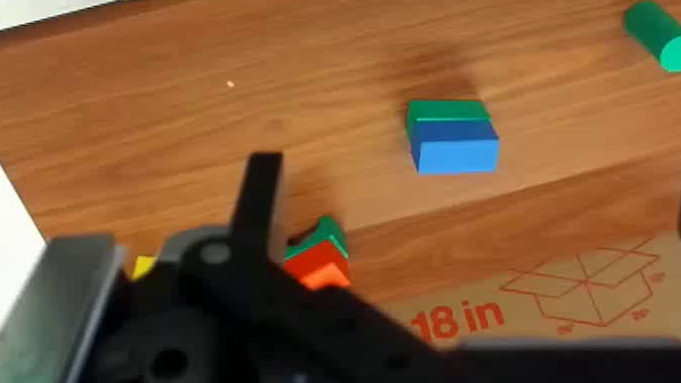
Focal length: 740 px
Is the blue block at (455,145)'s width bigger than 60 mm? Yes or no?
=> No.
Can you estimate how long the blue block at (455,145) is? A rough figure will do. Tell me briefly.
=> At its longest, the blue block at (455,145) measures roughly 66 mm.
